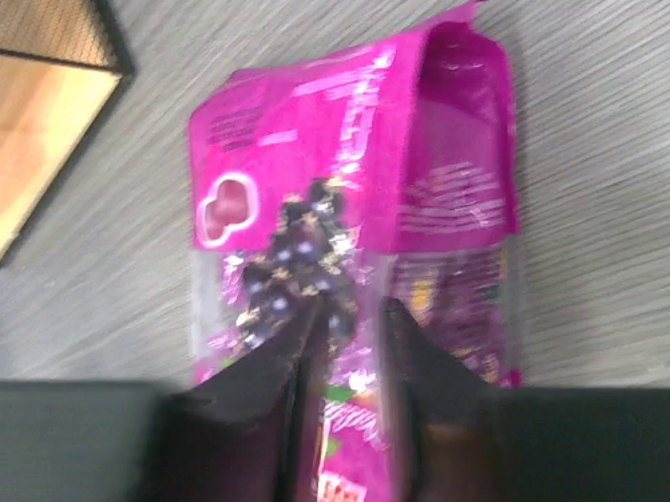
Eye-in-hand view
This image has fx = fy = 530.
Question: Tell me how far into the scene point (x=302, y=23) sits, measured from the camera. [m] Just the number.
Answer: 0.237

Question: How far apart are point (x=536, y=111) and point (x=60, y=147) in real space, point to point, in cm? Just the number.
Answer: 32.1

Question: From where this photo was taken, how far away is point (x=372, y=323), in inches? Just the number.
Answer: 6.1

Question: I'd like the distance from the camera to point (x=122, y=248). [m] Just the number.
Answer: 0.361

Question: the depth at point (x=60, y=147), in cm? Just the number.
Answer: 36.7

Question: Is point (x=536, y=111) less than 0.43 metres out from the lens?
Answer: Yep.

